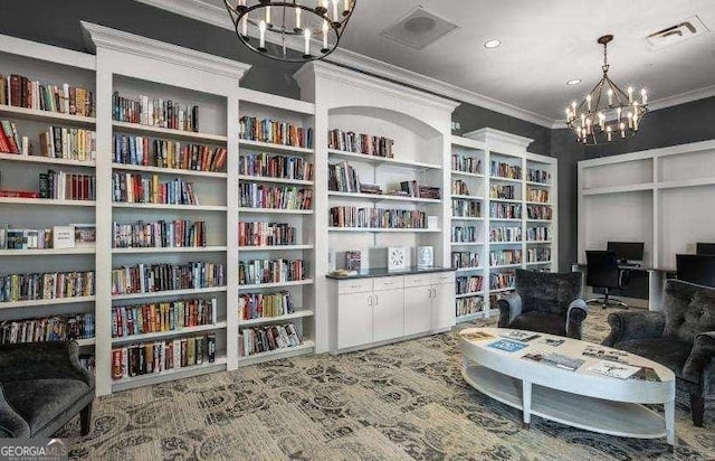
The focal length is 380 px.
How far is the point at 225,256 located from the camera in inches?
143

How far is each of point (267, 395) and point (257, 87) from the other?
294 cm

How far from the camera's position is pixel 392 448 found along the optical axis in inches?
88.7

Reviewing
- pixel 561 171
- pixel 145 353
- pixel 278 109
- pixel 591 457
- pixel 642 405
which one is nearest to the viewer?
pixel 591 457

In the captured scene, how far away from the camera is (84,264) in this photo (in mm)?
3066

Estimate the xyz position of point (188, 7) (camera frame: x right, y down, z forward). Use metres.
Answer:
(-1.55, -2.04, 3.47)

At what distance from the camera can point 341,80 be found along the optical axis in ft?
13.4

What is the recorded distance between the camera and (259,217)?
3.93 meters

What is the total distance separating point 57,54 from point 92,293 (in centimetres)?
179

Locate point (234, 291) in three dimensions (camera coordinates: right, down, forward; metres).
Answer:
(-1.13, 0.56, 3.47)

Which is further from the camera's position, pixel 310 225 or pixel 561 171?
pixel 561 171

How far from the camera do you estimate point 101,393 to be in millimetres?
2916

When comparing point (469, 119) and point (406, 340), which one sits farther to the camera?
point (469, 119)

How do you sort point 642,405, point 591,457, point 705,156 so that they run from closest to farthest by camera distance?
point 591,457
point 642,405
point 705,156

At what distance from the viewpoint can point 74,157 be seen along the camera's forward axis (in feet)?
9.43

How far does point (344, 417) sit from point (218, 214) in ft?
7.12

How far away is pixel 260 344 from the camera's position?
366cm

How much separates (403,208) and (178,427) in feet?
11.6

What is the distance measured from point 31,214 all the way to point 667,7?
5723 mm

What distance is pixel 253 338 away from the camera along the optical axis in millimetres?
3633

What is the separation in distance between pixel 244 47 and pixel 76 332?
118 inches

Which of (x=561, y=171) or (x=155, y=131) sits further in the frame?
(x=561, y=171)

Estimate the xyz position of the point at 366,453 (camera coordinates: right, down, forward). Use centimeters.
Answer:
(5, 129, 220)
